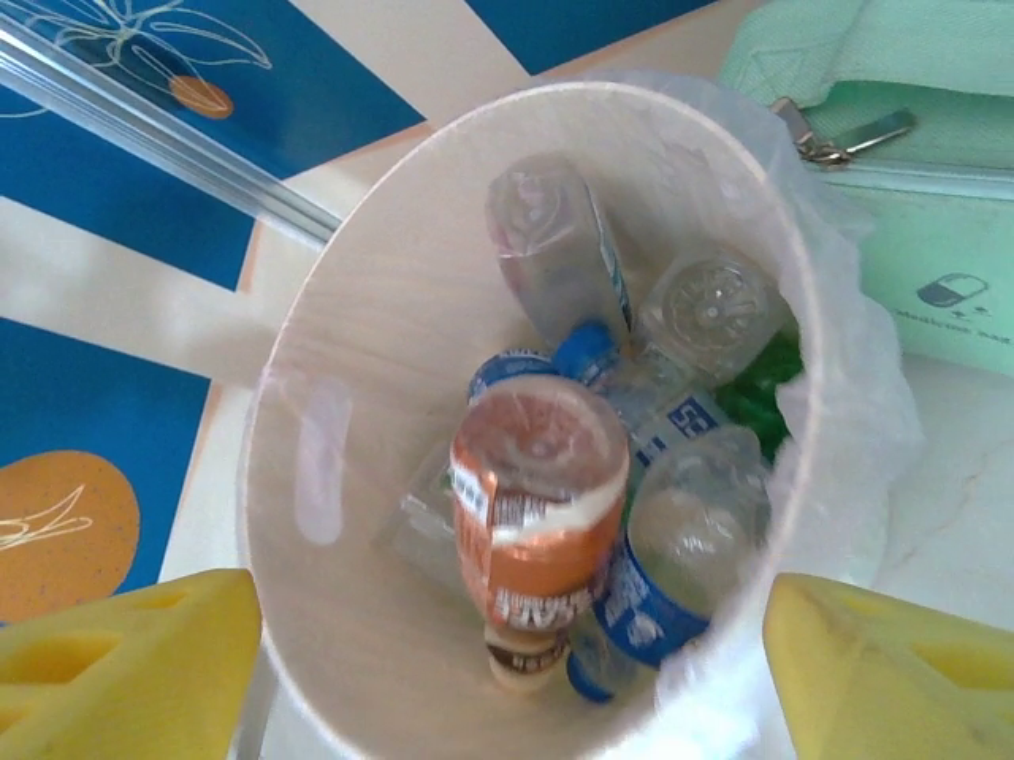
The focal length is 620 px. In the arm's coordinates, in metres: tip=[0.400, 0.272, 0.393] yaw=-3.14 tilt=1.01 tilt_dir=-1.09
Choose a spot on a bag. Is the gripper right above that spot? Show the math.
Bag: at (916, 72)
Where the gripper would land: (701, 614)
Error right in the image ≈ 0.077 m
Error up in the image ≈ 0.174 m
Image right, in the arm's axes = (cos(yaw), sin(yaw)) = (cos(-3.14), sin(-3.14)) = (-1.000, -0.002)
Image up, in the arm's axes = (-sin(yaw), cos(yaw)) = (0.002, -1.000)
Move = error right × image right + error up × image up = 0.077 × (-1.000, -0.002) + 0.174 × (0.002, -1.000) = (-0.077, -0.174) m
Goal = tip + move = (0.400, 0.272) + (-0.077, -0.174) = (0.323, 0.098) m
Distance to move = √((-0.077)² + (-0.174)²) = 0.190 m
Lined up (within 0.02 m)? 0.190 ≥ 0.02, so no
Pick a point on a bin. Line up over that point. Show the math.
Bin: at (403, 307)
Where the gripper would land: (701, 614)
Error right in the image ≈ -0.174 m
Error up in the image ≈ 0.165 m
Image right, in the arm's axes = (cos(yaw), sin(yaw)) = (cos(-3.14), sin(-3.14)) = (-1.000, -0.002)
Image up, in the arm's axes = (-sin(yaw), cos(yaw)) = (0.002, -1.000)
Move = error right × image right + error up × image up = -0.174 × (-1.000, -0.002) + 0.165 × (0.002, -1.000) = (0.174, -0.165) m
Goal = tip + move = (0.400, 0.272) + (0.174, -0.165) = (0.574, 0.107) m
Distance to move = √(0.174² + (-0.165)²) = 0.240 m
Lined up before the move (within 0.02 m)? 0.240 ≥ 0.02, so no
